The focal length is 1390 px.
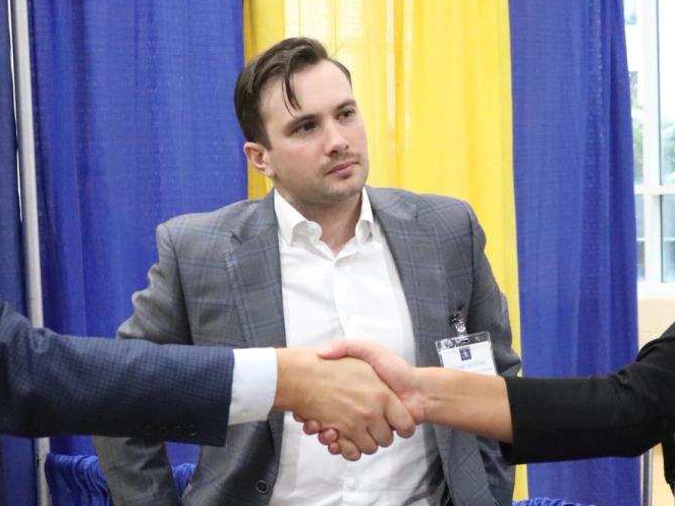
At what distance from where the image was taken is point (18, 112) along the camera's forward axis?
3.50 m

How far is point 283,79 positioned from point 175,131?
3.38 ft

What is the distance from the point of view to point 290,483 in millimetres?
2485

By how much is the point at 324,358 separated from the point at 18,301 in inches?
56.0

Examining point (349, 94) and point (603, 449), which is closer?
point (603, 449)

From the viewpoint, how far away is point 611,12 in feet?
17.0

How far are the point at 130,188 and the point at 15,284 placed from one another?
377 mm

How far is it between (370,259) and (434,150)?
1881 mm

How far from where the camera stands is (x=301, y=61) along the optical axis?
2735 mm

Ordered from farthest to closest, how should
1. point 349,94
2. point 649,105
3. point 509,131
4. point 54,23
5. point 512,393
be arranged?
point 649,105
point 509,131
point 54,23
point 349,94
point 512,393

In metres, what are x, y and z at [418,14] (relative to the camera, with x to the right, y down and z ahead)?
(0.26, -0.74, 4.40)

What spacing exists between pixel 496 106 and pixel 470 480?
234 centimetres

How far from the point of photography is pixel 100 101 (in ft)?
11.7

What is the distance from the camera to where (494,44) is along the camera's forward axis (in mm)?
4670

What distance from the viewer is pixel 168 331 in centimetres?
264

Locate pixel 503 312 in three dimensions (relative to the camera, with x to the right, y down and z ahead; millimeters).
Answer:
(339, 120, 2824)

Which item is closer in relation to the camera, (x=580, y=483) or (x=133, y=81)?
(x=133, y=81)

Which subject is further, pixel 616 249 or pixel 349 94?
pixel 616 249

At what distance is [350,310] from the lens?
8.48 ft

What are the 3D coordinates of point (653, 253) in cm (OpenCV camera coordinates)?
(200, 0, 870)

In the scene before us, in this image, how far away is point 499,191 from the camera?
15.4 feet

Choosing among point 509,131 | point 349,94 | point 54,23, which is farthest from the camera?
point 509,131

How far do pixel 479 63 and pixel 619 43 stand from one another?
83 cm
